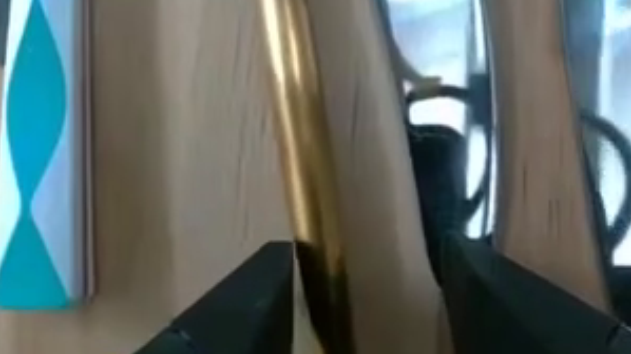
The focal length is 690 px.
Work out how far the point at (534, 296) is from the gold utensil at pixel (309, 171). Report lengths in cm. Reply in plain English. Approximately 3.5 centimetres.
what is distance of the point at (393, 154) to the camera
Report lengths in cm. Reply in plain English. Estimated at 10.0 centimetres.
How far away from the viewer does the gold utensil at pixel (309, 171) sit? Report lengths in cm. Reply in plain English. It's 9.9 centimetres away.
